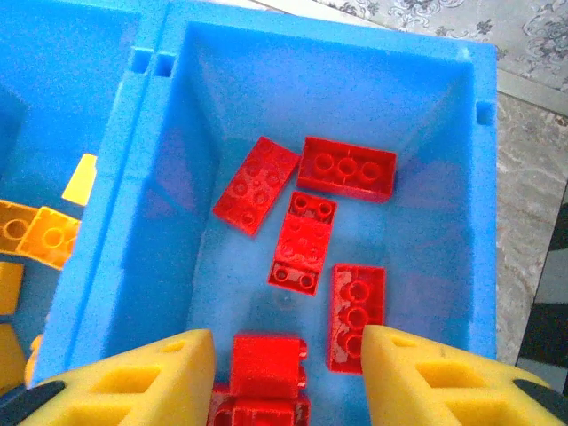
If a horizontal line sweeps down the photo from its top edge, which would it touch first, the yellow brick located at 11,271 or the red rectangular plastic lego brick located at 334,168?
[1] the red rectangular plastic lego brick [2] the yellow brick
[1] the red rectangular plastic lego brick
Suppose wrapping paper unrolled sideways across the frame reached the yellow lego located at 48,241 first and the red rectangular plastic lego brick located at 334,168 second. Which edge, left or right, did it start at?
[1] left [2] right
[1] left
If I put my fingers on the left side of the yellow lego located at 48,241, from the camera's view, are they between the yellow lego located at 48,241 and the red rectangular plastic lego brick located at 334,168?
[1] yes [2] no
[2] no
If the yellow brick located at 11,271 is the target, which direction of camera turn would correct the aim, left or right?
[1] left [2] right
[1] left
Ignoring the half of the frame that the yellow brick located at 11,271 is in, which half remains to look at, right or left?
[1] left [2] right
[2] right
